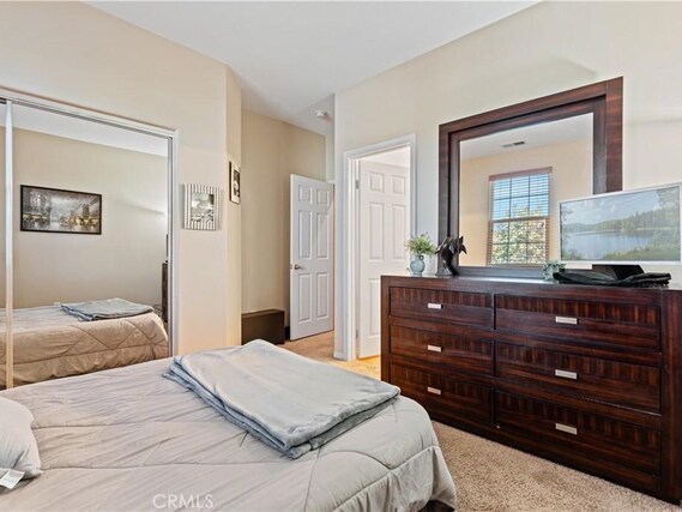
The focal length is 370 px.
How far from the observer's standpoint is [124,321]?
2807 millimetres

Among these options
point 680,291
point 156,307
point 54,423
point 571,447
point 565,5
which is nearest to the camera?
point 54,423

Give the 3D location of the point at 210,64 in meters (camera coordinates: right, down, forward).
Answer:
(-1.20, -1.76, 3.37)

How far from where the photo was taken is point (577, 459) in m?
1.82

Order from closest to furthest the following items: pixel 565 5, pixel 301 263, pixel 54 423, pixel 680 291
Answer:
pixel 54 423 → pixel 680 291 → pixel 565 5 → pixel 301 263

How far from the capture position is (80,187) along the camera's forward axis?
2695 mm

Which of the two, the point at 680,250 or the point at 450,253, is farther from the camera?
the point at 450,253

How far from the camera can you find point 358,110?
373 centimetres

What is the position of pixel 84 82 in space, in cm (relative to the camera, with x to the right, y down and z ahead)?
(-185, -126, 267)

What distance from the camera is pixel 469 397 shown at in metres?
2.21

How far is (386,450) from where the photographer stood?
1090 millimetres

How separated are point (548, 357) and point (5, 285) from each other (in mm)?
3330

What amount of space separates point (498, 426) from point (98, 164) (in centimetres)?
328

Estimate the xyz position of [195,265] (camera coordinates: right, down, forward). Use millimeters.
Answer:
(-1310, 87, 3323)

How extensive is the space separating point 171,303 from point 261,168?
2.21 meters

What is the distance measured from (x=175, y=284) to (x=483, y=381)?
2.54m

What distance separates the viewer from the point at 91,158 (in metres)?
2.76

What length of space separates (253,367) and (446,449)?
1224 mm

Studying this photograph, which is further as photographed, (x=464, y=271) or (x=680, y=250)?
(x=464, y=271)

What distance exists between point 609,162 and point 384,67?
2.10 metres

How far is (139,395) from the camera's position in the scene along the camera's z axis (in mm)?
1421

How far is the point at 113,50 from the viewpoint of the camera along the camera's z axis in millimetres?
2790

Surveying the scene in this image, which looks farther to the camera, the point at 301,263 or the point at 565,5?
the point at 301,263
